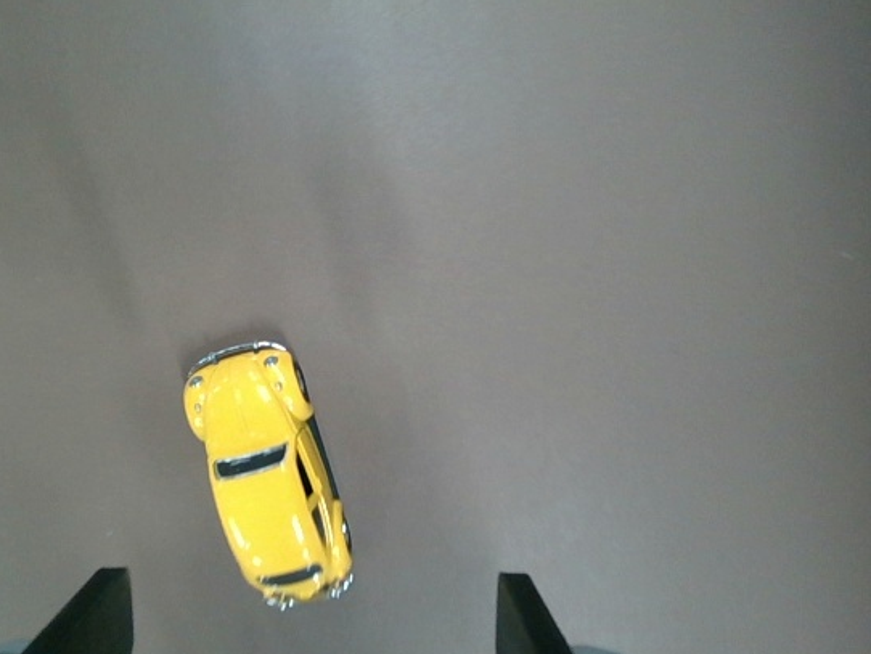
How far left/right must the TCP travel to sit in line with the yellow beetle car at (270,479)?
0.022 meters left.
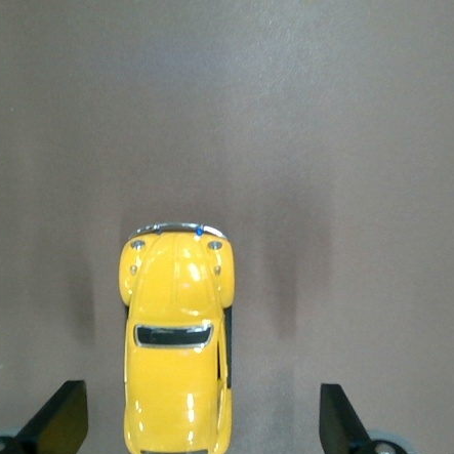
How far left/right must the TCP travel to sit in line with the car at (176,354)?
0.010 meters left.
